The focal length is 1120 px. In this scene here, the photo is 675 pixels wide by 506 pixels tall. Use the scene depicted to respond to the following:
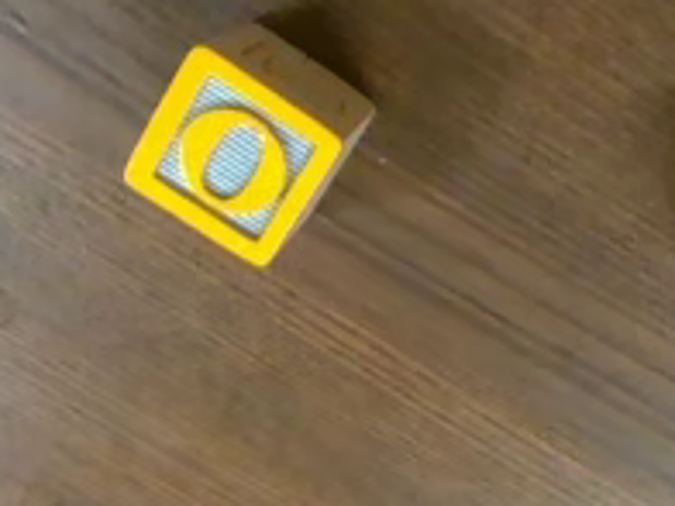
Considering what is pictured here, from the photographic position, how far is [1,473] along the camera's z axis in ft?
0.915

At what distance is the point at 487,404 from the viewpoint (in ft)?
0.796

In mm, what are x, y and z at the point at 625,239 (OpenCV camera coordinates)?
(59, -3, 223)

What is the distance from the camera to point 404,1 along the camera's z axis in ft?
0.717

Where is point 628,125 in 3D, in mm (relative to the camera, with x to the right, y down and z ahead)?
(57, -25, 216)

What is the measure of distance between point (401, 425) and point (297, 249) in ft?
0.150

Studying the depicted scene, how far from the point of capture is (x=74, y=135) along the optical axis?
24.4 cm

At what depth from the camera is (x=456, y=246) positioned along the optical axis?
23.2 centimetres

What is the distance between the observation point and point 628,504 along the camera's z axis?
24.3 centimetres

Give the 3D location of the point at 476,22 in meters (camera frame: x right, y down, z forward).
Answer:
(0.027, -0.044, 0.216)

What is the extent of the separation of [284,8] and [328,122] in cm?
3.3

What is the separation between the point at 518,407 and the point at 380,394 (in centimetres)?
3.1

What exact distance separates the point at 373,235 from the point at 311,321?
0.025m

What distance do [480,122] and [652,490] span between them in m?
0.091

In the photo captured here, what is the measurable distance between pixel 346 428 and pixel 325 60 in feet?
0.269

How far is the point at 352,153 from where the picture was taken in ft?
0.758

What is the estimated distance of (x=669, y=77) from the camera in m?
0.211

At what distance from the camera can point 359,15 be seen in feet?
0.727
